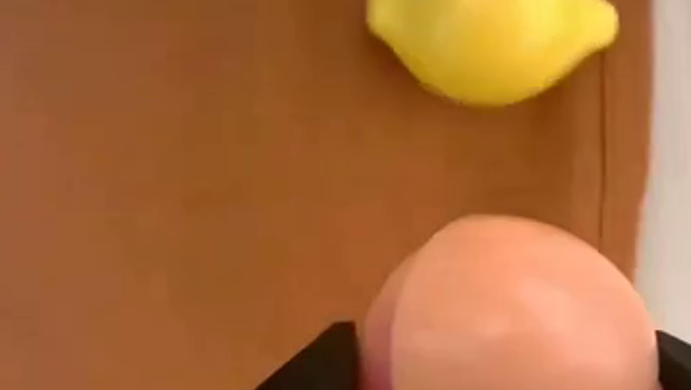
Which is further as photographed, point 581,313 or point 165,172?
point 165,172

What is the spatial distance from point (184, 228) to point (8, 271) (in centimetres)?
5.3

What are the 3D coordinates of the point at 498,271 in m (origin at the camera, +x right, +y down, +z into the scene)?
(0.023, 0.011, 0.089)

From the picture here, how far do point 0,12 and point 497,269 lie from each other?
16.4cm

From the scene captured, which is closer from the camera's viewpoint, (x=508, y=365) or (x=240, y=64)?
(x=508, y=365)

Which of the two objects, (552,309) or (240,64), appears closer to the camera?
(552,309)

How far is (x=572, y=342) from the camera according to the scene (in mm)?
81

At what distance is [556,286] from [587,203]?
0.316ft

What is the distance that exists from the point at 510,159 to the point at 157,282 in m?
0.107

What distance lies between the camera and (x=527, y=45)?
0.148 m

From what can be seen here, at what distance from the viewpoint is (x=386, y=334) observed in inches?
3.49

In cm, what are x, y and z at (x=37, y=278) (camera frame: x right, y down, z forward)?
(-8.7, 2.5, 19.2)

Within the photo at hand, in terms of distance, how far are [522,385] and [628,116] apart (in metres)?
0.119

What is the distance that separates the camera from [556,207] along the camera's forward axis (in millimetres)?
175

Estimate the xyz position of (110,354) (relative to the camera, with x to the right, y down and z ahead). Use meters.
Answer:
(-0.068, 0.047, 0.190)

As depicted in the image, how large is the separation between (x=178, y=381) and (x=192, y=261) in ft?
0.118

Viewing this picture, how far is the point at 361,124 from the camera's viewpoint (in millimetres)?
178

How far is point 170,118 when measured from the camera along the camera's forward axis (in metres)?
0.185

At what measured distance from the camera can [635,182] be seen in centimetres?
17.3

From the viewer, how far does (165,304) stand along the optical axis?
7.38 inches

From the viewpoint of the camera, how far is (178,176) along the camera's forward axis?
0.608 ft
